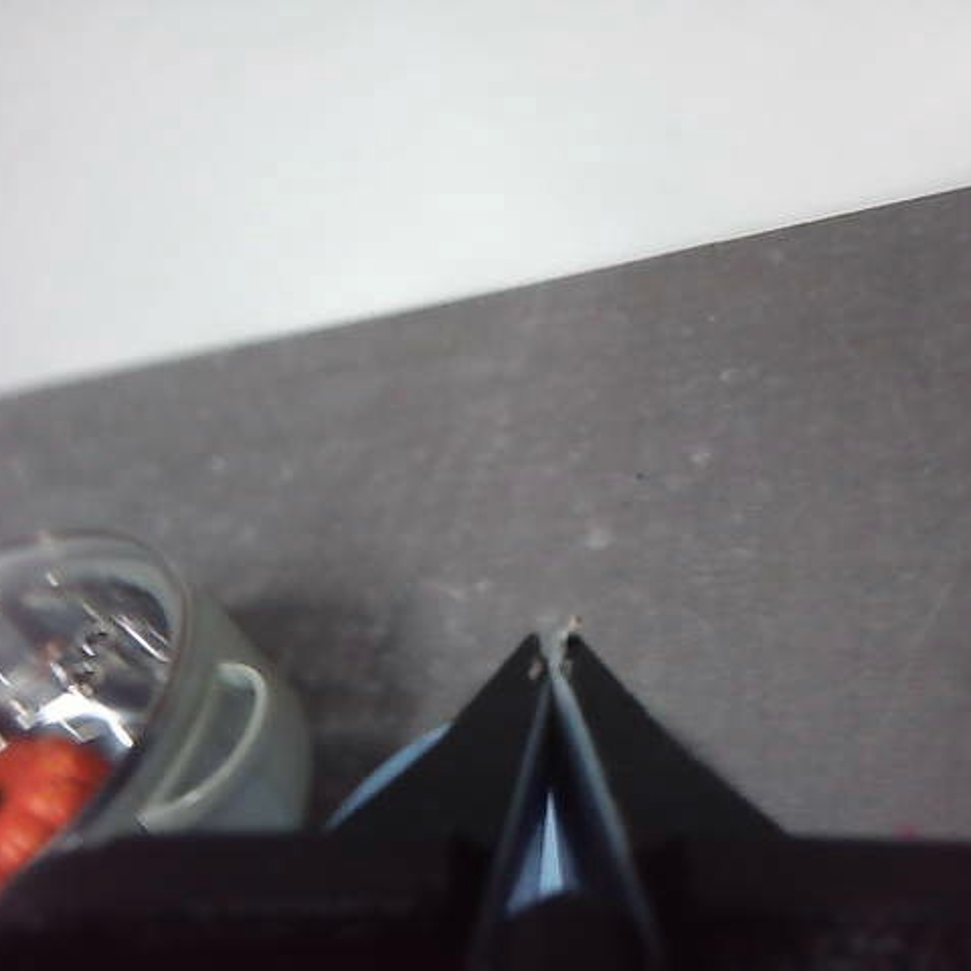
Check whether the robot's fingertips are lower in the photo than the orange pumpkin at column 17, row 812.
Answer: No.
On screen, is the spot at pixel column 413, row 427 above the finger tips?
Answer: Yes.
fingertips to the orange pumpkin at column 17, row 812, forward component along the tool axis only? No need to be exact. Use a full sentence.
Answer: The orange pumpkin at column 17, row 812 lies ahead of the gripper tips, along the gripper axis, by 19 centimetres.
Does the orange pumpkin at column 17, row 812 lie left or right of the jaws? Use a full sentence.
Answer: To line up with the orange pumpkin at column 17, row 812, the gripper must shift left.
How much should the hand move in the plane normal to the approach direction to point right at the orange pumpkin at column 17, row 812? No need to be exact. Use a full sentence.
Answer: In the end effector's frame, pointing the fingers straight at the orange pumpkin at column 17, row 812 calls for a shift of 22 centimetres to the left and 19 centimetres down.
